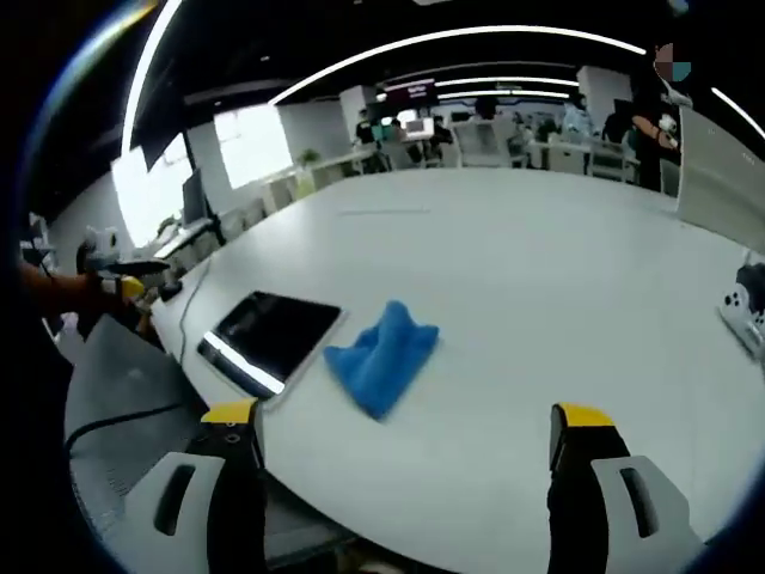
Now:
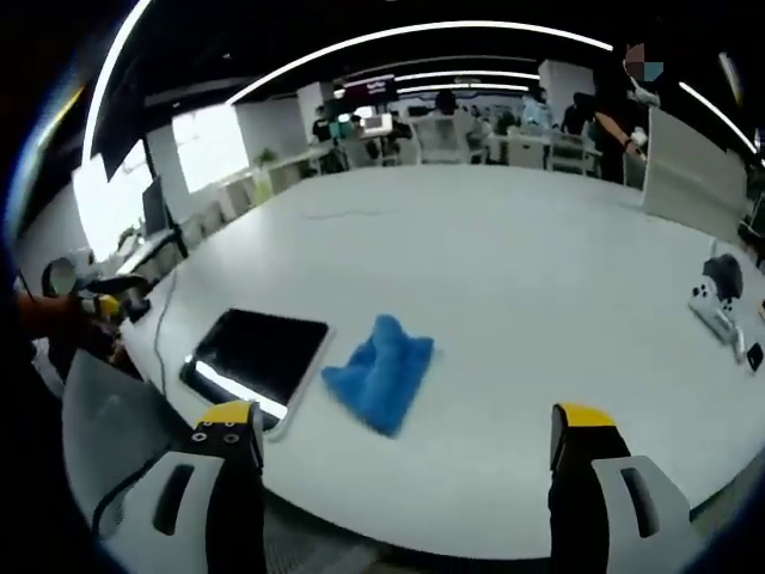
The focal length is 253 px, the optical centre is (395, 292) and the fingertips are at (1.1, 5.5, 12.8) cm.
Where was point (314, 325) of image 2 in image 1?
[329, 309]
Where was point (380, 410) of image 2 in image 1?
[372, 393]
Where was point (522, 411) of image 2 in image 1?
[522, 411]
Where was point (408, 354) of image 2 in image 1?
[408, 340]
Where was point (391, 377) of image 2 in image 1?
[388, 361]
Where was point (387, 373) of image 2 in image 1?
[385, 357]
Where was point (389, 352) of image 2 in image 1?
[390, 336]
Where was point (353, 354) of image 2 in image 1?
[359, 337]
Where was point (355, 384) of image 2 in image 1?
[354, 365]
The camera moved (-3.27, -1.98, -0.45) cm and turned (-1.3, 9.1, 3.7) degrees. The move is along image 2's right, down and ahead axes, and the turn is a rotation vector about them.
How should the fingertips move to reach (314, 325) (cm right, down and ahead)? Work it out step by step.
Match in image 1: (329, 309)
Lens distortion: small
Without the rotation = (329, 309) rotated by (1.3, -9.1, -3.7) degrees = (285, 310)
Shift in x = 285 - 314 = -29 px
Pixels from centre = 285 - 395 = -110 px
Depth = (focal length * move right - pixels from centre * move ahead) / shift = (253 * (-3.27) - (-110) * (-0.45)) / (-29) = (-827.31 - 49.5) / (-29) = -876.81 / (-29) = 30.2 cm
Right of the camera: about -10.1 cm
Down from the camera: about 4.1 cm
From the fingertips = (right, down, depth) - fingertips = (-10.1, 4.1, 30.2) - (1.1, 5.5, 12.8) = (-11.2, -1.4, 17.4) cm
Between the fingers? no
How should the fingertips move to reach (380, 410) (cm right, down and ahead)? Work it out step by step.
Match in image 1: (372, 393)
Lens distortion: small
Without the rotation = (372, 393) rotated by (1.3, -9.1, -3.7) degrees = (338, 391)
Shift in x = 338 - 380 = -42 px
Pixels from centre = 338 - 395 = -57 px
Depth = (focal length * move right - pixels from centre * move ahead) / shift = (253 * (-3.27) - (-57) * (-0.45)) / (-42) = (-827.31 - 25.65) / (-42) = -852.96 / (-42) = 20.3 cm
Right of the camera: about -1.3 cm
Down from the camera: about 10.3 cm
From the fingertips = (right, down, depth) - fingertips = (-1.3, 10.3, 20.3) - (1.1, 5.5, 12.8) = (-2.4, 4.8, 7.5) cm
Between the fingers? no
